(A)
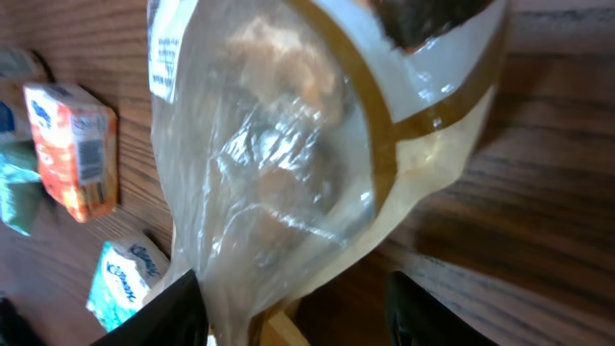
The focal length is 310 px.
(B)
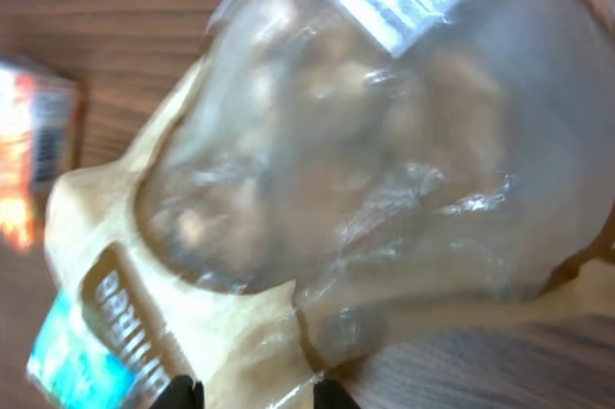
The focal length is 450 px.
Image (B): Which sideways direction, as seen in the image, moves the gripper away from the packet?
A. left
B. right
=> B.
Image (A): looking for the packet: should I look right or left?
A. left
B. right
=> A.
